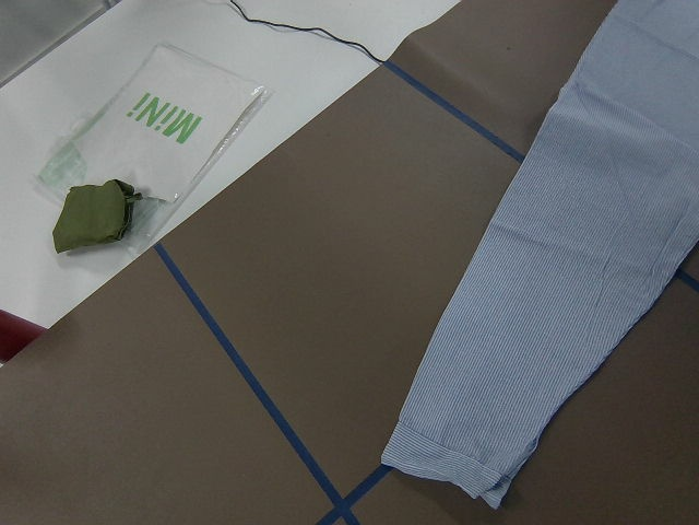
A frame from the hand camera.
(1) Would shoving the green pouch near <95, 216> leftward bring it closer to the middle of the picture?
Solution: no
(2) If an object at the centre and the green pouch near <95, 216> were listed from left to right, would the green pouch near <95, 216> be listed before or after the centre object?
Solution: before
